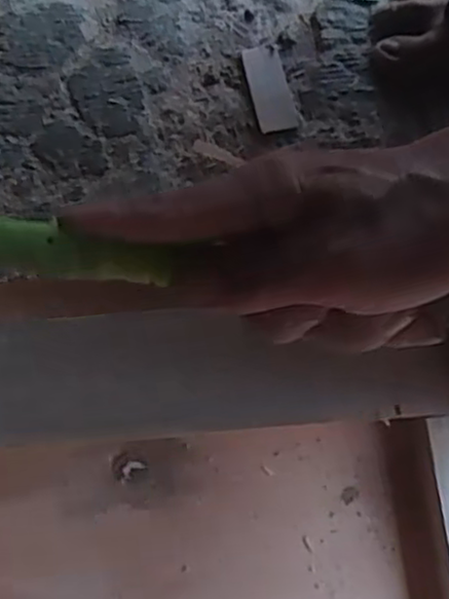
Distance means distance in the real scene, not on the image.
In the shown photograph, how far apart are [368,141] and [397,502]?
264 mm

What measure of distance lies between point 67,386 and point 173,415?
0.06 metres

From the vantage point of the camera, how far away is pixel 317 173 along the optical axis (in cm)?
25.3

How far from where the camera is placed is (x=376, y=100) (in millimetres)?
567

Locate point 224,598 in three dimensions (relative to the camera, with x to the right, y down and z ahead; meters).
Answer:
(-0.001, 0.165, 0.422)

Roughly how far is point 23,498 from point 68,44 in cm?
33.9

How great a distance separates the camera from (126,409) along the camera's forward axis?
41.1cm

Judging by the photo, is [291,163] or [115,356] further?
[115,356]

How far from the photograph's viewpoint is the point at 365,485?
441 millimetres

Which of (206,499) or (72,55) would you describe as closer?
(206,499)

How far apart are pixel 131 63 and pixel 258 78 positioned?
3.97 inches

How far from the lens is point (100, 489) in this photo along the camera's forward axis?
0.42 m

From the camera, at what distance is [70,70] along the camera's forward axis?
0.55 metres

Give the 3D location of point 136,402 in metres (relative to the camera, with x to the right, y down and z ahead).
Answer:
(-0.050, 0.057, 0.411)

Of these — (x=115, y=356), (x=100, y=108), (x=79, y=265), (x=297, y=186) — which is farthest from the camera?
(x=100, y=108)

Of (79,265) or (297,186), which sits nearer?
(297,186)

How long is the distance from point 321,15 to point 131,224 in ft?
1.25

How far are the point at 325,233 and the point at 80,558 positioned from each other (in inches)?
10.43

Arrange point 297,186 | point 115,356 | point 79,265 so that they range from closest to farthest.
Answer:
1. point 297,186
2. point 79,265
3. point 115,356

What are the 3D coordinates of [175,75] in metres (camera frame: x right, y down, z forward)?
(-0.038, -0.176, 0.560)

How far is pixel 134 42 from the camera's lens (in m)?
0.56

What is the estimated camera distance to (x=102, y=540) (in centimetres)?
42.0

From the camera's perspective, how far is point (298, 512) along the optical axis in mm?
435
